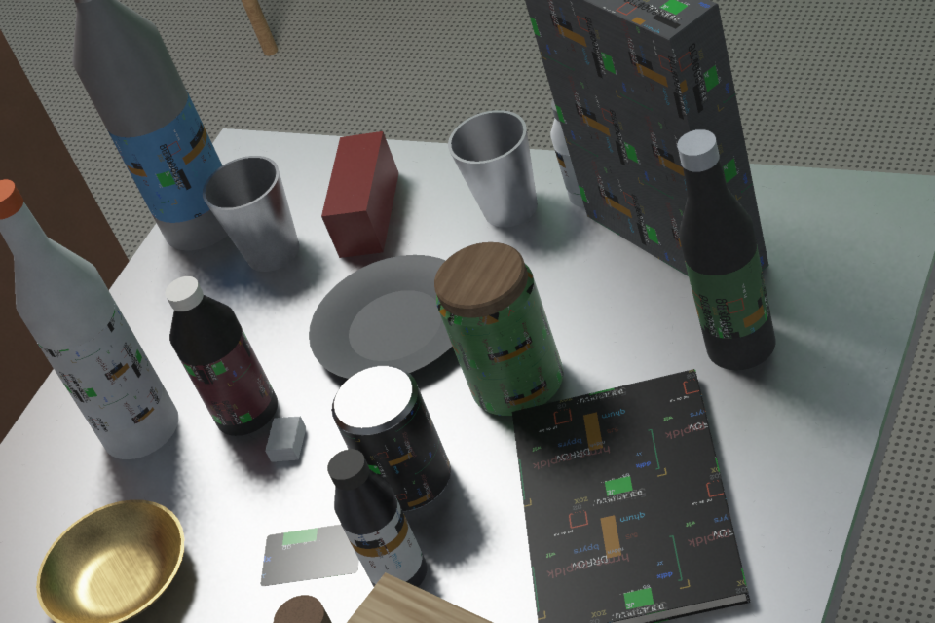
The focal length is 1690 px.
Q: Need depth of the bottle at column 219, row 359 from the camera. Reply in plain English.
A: The bottle at column 219, row 359 appears at a camera distance of 4.8 ft.
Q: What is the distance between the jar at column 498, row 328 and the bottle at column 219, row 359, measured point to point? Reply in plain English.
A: The actual distance between the jar at column 498, row 328 and the bottle at column 219, row 359 is close to 0.8 ft.
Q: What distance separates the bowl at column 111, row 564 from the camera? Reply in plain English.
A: The photo places the bowl at column 111, row 564 at a depth of 4.8 ft.
